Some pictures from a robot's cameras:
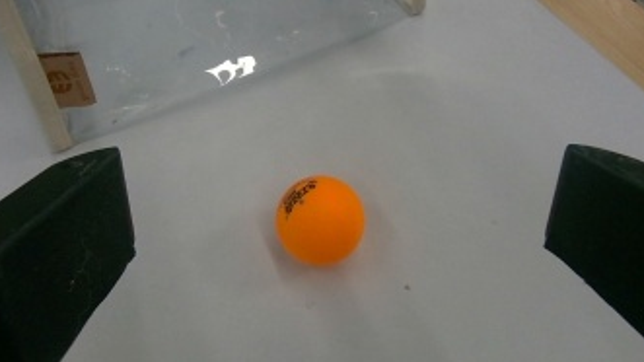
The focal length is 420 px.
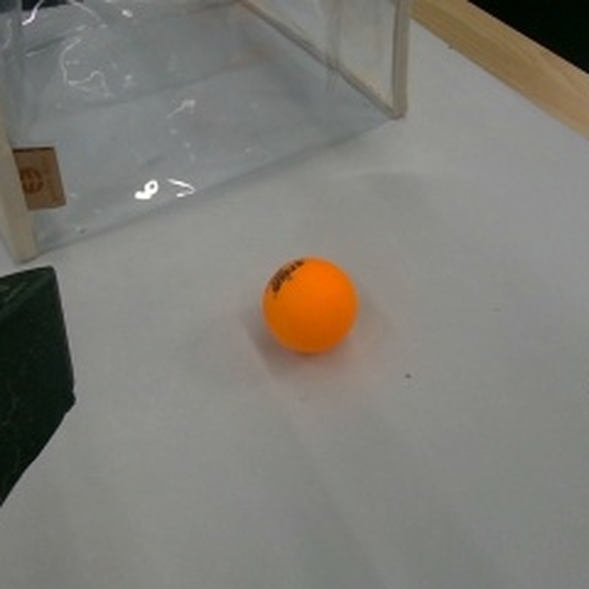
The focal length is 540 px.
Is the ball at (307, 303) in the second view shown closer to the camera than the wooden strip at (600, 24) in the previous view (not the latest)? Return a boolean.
true
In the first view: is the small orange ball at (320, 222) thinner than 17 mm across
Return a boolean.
false
